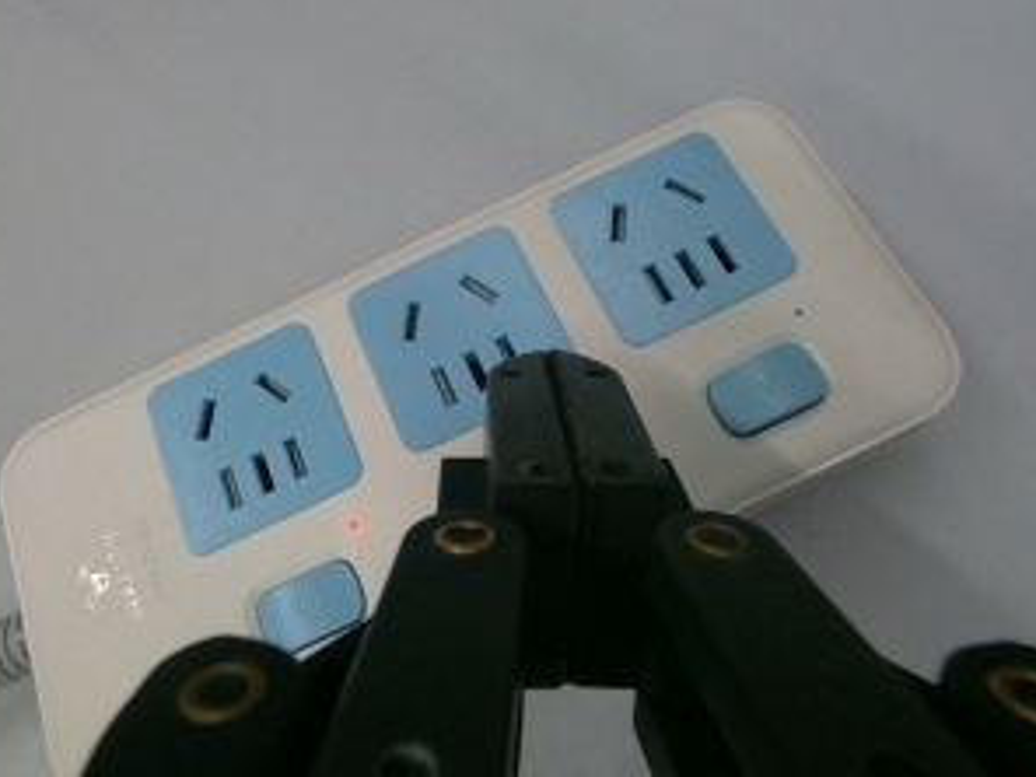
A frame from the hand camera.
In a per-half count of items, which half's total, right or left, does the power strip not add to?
right
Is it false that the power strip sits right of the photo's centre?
yes
